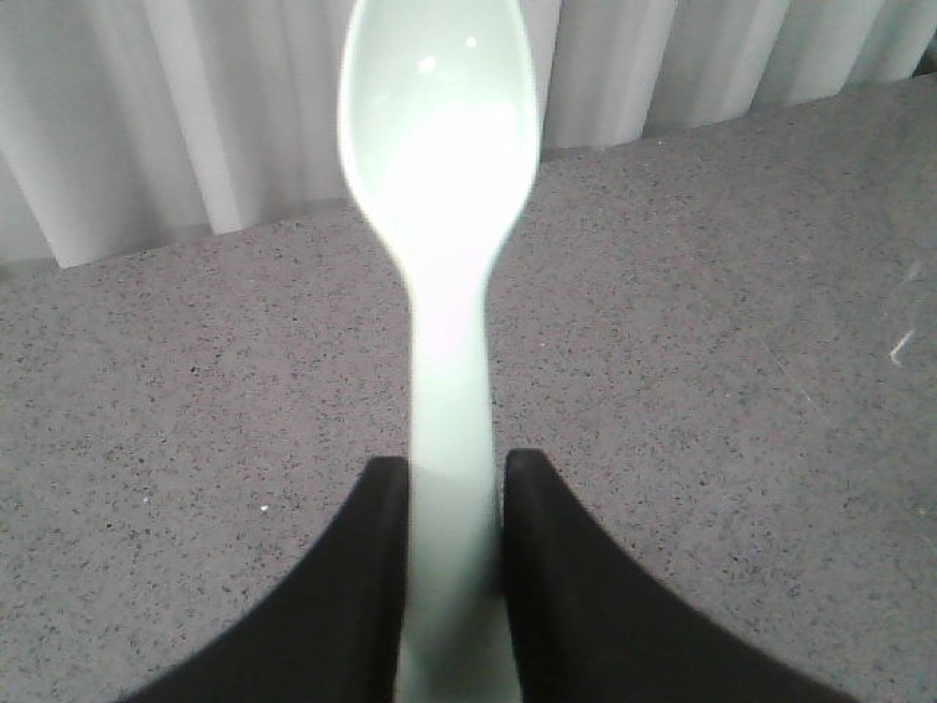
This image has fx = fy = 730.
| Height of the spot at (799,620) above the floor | 0 mm |
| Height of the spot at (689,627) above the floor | 360 mm |
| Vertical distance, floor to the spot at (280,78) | 109 mm |
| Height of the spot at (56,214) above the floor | 52 mm |
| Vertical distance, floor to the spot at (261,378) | 0 mm |
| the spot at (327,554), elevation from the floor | 350 mm |
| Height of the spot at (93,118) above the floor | 110 mm |
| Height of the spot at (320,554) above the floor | 350 mm |
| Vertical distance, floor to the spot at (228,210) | 19 mm |
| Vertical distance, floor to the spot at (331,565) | 351 mm |
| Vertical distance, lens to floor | 432 mm |
